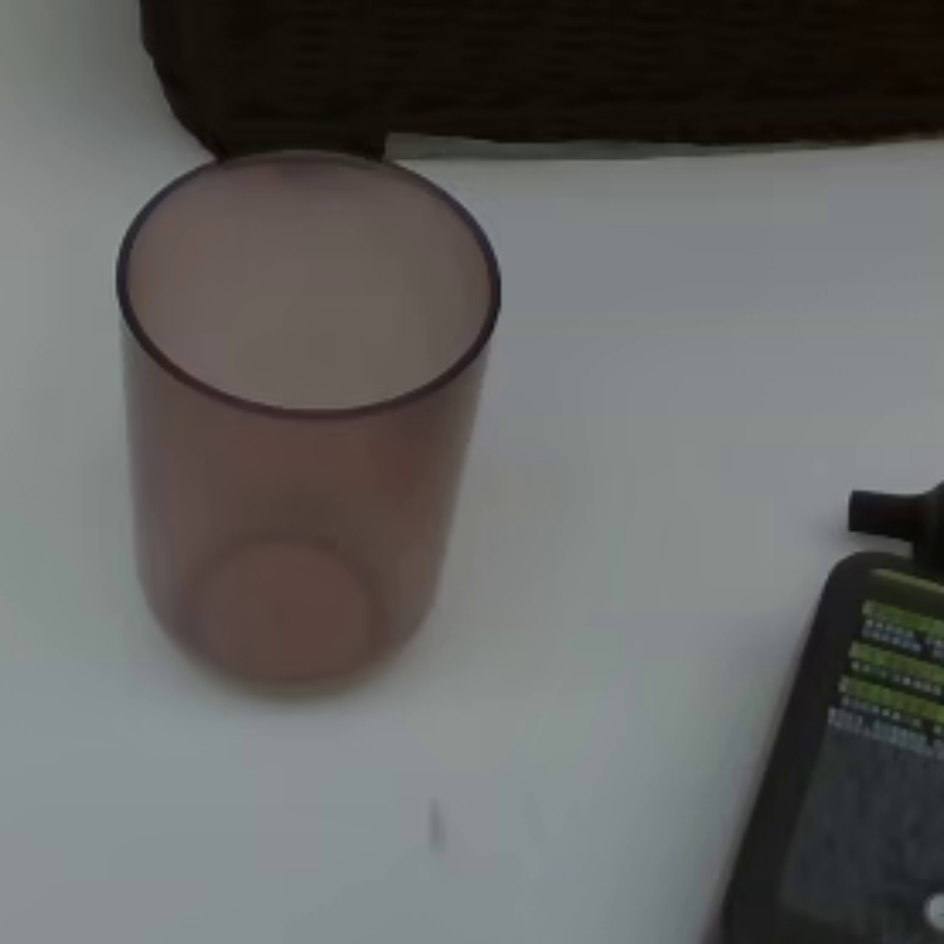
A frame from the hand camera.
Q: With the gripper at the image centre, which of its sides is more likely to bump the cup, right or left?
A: left
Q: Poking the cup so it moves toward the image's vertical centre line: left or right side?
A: left
